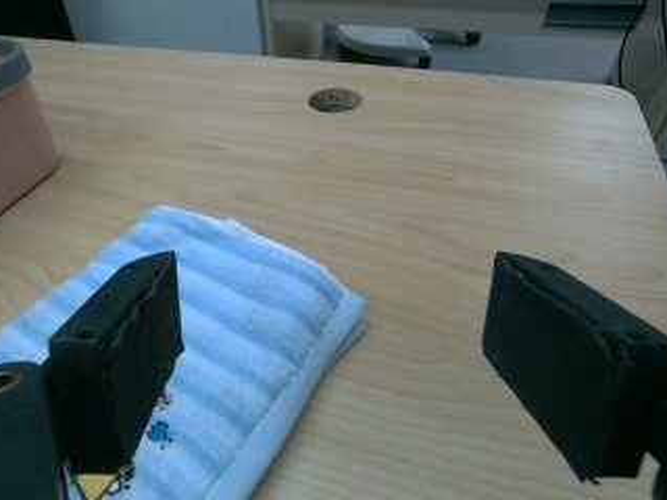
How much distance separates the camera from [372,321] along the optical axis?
0.771ft

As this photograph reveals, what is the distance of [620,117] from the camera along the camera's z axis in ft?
1.258

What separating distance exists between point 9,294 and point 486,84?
1.371 feet

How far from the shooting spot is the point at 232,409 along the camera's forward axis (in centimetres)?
17.9

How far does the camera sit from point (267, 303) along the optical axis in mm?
214

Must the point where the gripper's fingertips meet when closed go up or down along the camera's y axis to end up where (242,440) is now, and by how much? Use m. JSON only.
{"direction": "down", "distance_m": 0.067}

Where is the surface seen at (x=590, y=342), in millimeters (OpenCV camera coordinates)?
(38, 14, 71)

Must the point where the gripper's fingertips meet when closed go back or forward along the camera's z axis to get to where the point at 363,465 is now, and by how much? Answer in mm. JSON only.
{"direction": "forward", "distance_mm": 70}

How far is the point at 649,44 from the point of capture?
1317mm

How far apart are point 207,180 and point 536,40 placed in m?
2.087

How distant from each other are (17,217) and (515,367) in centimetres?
33.1

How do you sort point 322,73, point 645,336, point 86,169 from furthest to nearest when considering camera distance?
point 322,73 → point 86,169 → point 645,336

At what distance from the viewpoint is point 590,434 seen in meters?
0.072

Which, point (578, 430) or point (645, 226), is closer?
point (578, 430)

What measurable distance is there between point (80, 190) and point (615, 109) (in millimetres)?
433

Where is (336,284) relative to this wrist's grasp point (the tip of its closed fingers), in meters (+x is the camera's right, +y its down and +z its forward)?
(0.002, 0.011, 0.112)

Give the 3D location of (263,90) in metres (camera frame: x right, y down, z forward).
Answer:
(-0.068, -0.154, 0.431)

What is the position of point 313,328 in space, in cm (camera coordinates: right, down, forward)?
(-0.9, 3.6, 20.7)

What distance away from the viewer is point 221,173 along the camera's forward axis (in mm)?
331

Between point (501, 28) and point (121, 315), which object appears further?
point (501, 28)

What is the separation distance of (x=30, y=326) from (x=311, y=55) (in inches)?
70.78

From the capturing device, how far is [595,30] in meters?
1.205

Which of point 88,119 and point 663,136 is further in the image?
point 663,136

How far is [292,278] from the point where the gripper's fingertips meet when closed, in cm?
10.9

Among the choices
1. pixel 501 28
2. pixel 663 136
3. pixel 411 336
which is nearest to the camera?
pixel 411 336

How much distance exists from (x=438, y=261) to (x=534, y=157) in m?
0.137

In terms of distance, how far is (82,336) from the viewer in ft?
0.210
